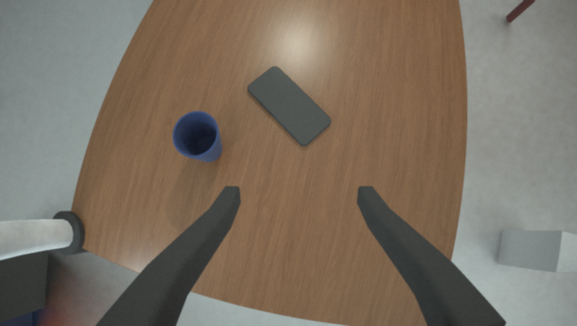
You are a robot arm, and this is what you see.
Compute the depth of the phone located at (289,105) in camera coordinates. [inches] 19.6 inches
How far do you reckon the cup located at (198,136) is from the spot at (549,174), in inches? 96.1 inches
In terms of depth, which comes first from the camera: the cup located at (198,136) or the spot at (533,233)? the cup located at (198,136)
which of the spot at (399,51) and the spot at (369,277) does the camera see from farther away the spot at (399,51)
